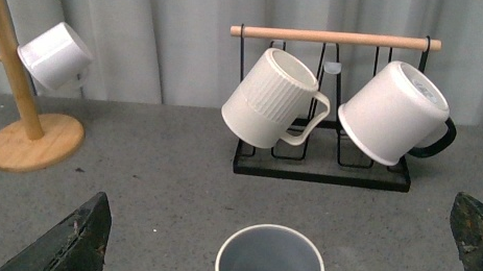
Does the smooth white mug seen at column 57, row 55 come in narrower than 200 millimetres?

Yes

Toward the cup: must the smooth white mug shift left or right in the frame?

Right

